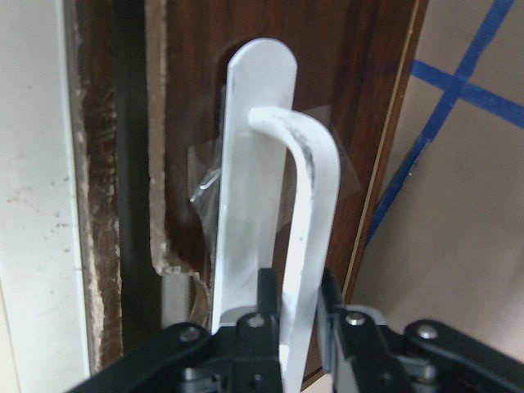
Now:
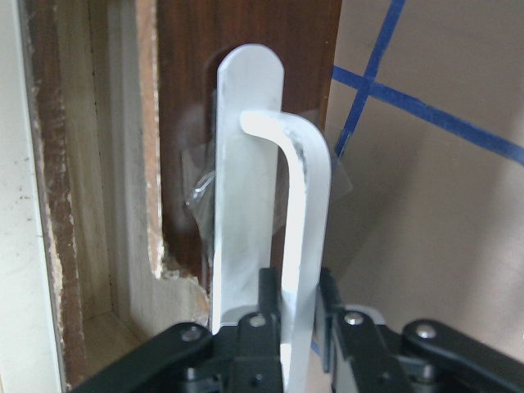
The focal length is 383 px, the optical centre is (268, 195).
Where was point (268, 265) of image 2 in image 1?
moved
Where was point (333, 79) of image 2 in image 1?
[413, 76]
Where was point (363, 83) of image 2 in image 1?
[452, 83]
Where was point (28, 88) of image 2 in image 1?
[71, 91]
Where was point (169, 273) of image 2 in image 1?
moved
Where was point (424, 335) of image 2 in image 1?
on the gripper
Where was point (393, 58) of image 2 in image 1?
[497, 56]
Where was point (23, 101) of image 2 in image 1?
[64, 107]
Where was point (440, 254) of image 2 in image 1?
out of view
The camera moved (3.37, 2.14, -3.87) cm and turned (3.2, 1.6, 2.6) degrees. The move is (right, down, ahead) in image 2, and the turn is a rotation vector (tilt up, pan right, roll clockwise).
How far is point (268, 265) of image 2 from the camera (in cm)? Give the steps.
In image 1: it moved, so can't triangulate
Estimated depth ≈ 15.3 cm
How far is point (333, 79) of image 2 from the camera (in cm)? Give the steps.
In image 1: (413, 76)
Lens distortion: small
With the camera's turn undone = (413, 76) rotated by (-3.2, -1.6, -2.6) degrees = (394, 94)
Parallax in x = 394 - 333 = 61 px
Pixels from centre = 394 - 268 = 126 px
Depth = (focal length × move right - pixels from centre × move ahead) / parallax = (383 × 3.37 - 126 × (-3.87)) / 61 = (1290.71 - (-487.62)) / 61 = 1778.33 / 61 = 29.2 cm
